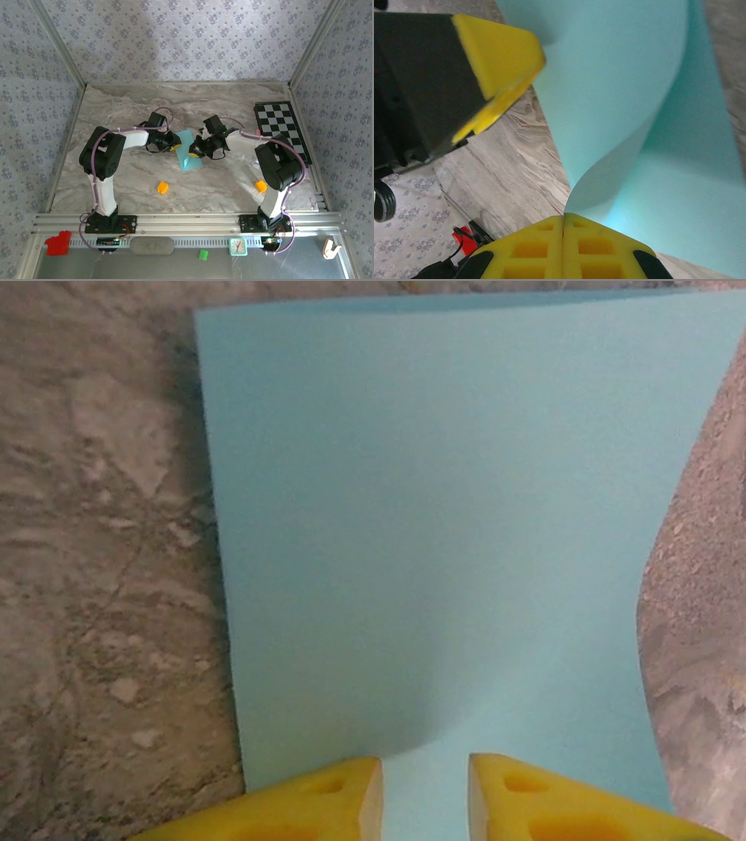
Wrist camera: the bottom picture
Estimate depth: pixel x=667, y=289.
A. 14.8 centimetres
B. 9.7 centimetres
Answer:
B
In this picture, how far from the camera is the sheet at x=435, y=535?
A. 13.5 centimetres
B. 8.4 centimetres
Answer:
B
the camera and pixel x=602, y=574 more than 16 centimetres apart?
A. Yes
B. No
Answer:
B
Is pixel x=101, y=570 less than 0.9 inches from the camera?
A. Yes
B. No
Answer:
B
